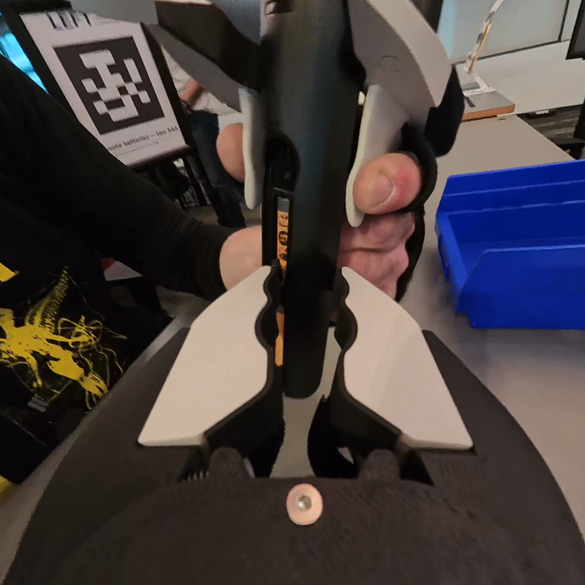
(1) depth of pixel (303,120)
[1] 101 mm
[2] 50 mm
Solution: 1
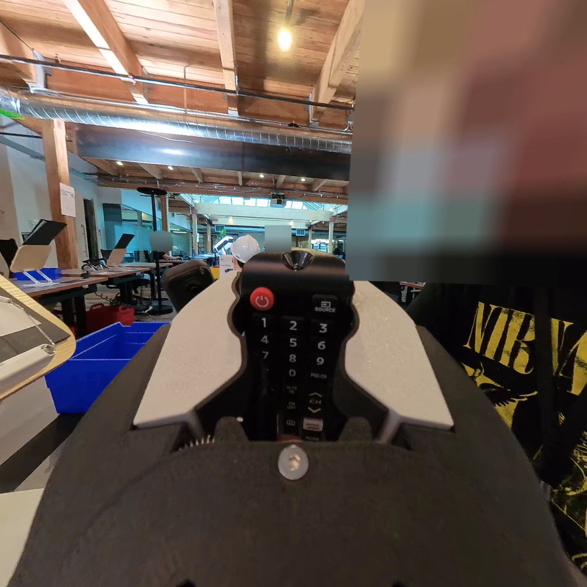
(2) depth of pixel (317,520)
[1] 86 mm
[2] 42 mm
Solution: 2
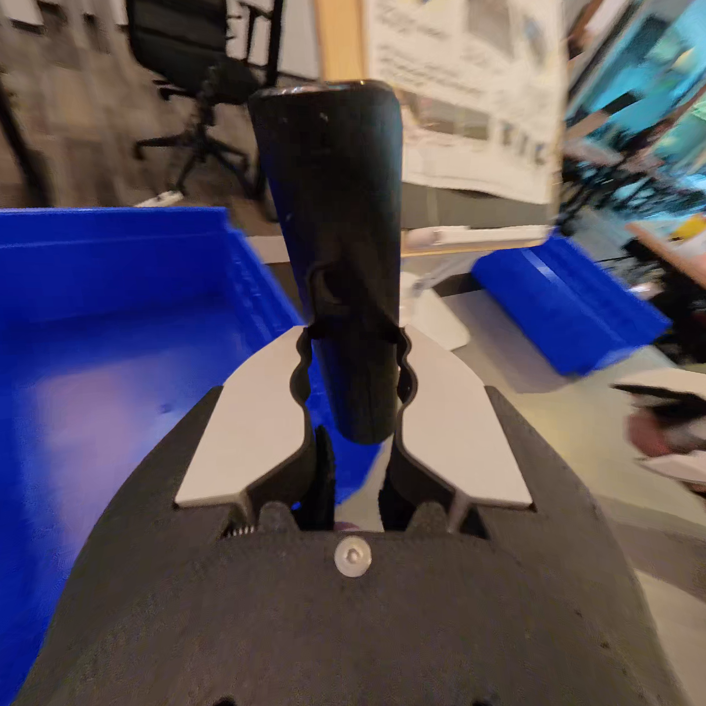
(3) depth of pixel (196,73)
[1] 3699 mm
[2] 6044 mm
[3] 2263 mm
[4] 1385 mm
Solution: 4
